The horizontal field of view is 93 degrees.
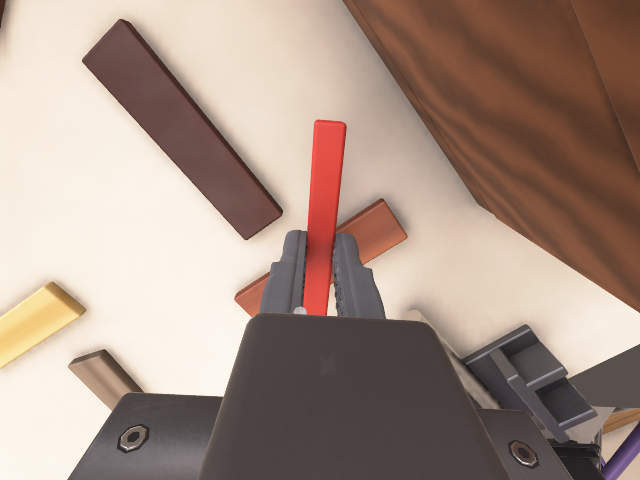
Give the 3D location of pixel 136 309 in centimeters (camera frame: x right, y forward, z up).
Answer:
(-15.5, 25.5, -5.9)

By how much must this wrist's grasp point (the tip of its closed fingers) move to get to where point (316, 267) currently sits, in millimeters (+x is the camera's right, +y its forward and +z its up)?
(-2, -2, -12)

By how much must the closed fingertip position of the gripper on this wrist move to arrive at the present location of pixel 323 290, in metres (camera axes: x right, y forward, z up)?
(0.002, 0.004, -0.026)

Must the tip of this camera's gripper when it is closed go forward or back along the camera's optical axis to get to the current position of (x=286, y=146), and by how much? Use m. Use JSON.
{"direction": "forward", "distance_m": 0.032}

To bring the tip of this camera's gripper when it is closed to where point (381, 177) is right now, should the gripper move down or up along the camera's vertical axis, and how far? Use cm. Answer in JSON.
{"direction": "up", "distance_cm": 4.6}

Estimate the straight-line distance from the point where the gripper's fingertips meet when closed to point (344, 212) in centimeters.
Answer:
6.0

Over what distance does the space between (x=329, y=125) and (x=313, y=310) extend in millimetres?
102

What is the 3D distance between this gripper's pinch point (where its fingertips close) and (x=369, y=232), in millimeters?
60

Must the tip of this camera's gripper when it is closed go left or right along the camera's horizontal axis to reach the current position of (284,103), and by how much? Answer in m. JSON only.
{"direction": "left", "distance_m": 0.022}

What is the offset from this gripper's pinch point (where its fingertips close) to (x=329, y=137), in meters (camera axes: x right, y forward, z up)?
(0.004, -0.030, 0.050)

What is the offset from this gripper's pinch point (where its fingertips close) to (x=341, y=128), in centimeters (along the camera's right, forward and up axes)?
(1.0, -3.2, 5.3)

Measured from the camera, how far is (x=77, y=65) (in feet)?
0.59

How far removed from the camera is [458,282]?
24.8 centimetres

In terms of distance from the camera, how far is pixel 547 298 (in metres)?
0.26

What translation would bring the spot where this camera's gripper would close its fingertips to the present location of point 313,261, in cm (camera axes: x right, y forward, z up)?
(-0.4, -0.4, -0.9)

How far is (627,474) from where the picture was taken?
1.38 meters

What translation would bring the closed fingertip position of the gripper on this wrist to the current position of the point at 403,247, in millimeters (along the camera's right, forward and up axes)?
(64, 65, -3)

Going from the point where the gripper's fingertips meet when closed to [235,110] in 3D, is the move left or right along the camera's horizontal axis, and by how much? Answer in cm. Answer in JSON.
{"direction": "left", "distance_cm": 5.3}

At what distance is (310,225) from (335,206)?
0.053 ft
